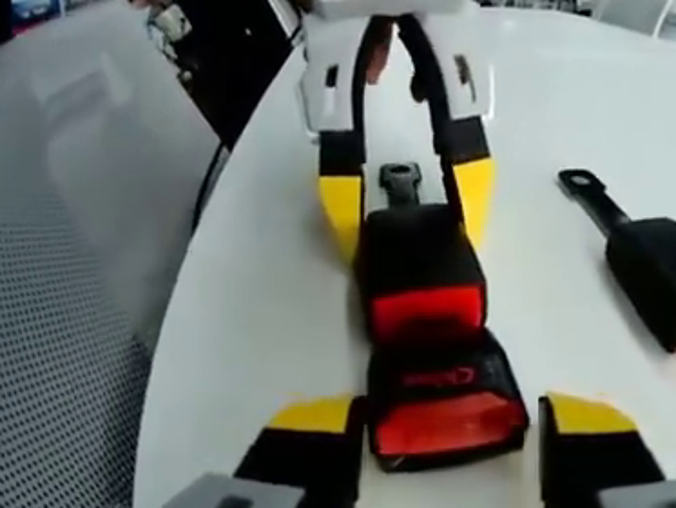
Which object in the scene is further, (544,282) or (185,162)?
(185,162)

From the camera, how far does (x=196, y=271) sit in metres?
0.222

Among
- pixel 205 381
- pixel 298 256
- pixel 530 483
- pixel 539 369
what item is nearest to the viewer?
pixel 530 483

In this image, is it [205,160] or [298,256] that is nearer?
[298,256]

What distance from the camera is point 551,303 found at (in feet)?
0.501

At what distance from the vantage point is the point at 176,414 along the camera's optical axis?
14.9cm

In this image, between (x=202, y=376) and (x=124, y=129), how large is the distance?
0.196 meters

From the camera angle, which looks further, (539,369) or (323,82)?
(323,82)

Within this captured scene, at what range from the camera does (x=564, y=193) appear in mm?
214

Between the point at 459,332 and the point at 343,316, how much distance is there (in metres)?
0.063

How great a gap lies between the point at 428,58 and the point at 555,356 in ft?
0.493

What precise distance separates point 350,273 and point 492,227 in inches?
3.27

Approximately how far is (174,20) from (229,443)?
1147mm

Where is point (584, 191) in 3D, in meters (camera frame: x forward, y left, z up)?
(0.203, -0.153, 0.039)

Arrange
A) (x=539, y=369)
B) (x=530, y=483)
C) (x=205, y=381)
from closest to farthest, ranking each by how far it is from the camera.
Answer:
(x=530, y=483)
(x=539, y=369)
(x=205, y=381)

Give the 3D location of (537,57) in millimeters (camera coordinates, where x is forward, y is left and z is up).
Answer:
(510, -314, 329)

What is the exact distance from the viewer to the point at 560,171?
0.768 feet

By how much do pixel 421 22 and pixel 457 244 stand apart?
0.108 meters

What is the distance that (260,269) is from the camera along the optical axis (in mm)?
212

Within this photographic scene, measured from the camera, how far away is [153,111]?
11.19 inches

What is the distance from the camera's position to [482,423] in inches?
3.87

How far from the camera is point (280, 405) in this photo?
14.6 cm

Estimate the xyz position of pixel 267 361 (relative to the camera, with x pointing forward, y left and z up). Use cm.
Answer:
(16.4, 3.3, -4.7)
